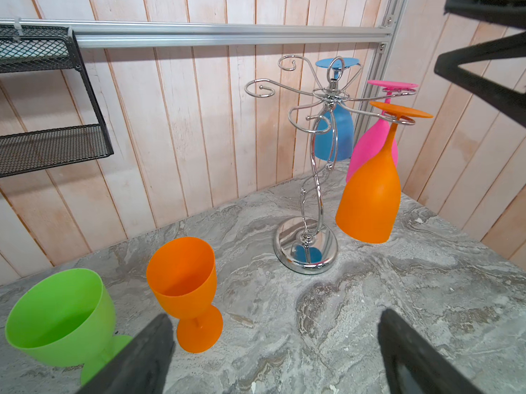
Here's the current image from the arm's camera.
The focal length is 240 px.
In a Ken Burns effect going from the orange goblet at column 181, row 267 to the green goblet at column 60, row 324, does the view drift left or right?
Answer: left
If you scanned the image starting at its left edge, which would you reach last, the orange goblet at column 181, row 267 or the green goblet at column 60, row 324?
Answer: the orange goblet
